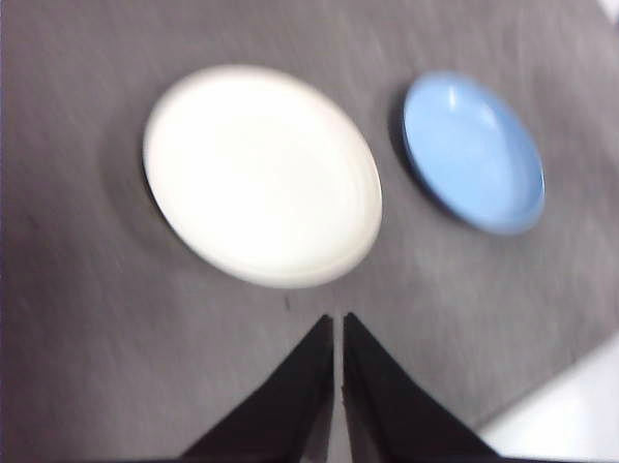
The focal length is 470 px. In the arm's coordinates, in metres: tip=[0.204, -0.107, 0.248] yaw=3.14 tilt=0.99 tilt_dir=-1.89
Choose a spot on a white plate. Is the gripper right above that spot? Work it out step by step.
White plate: at (260, 174)
Where the gripper would land: (190, 437)
Offset right in the picture ≈ 0.024 m
Offset up in the picture ≈ 0.205 m
Picture right, in the arm's axes = (cos(yaw), sin(yaw)) = (cos(3.14), sin(3.14)) = (-1.000, 0.002)
Picture up, in the arm's axes = (-sin(yaw), cos(yaw)) = (-0.002, -1.000)
Move = offset right × picture right + offset up × picture up = 0.024 × (-1.000, 0.002) + 0.205 × (-0.002, -1.000) = (-0.024, -0.205) m
Target = tip + move = (0.204, -0.107) + (-0.024, -0.205) = (0.180, -0.312) m
Distance to move = √((-0.024)² + (-0.205)²) = 0.206 m
Lined up (within 0.02 m)? 0.206 ≥ 0.02, so no
